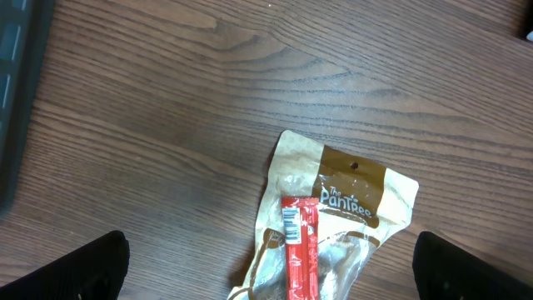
Question: To bring the beige packet near x=365, y=192 to the middle of the view, should the viewport pan right or left?
Answer: right

Question: From the camera's view, if a tape measure were pulled out from the gripper to reach the beige packet near x=365, y=192, which way would it extend, right or left?
Answer: right

